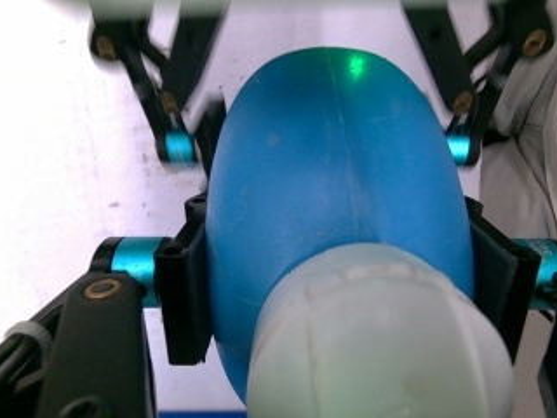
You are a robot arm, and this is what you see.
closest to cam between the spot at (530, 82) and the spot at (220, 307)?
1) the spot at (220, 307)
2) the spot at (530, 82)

1)

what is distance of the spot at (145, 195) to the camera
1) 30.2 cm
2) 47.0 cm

1)

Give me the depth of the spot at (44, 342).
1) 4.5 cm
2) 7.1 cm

2)

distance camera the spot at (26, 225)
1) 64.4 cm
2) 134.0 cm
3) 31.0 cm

3)

